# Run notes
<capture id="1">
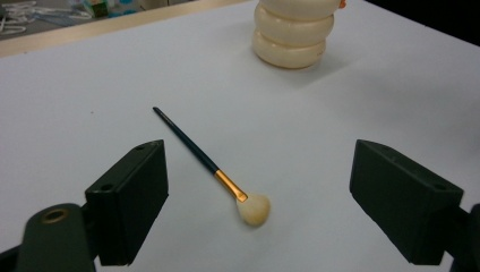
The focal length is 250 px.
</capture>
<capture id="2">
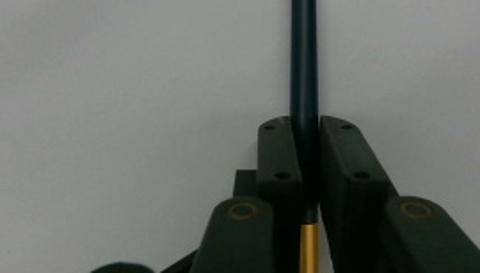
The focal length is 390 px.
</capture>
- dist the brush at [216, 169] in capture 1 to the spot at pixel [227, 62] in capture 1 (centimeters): 19.5
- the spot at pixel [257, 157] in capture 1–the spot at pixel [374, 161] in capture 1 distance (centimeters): 15.5
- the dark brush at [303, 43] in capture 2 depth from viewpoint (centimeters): 10.7
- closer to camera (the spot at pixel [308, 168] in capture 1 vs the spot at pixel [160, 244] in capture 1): spot at pixel [160, 244] in capture 1
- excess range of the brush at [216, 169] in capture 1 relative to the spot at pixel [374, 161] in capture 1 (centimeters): 12.9
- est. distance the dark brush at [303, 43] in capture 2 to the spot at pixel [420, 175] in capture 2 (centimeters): 5.2
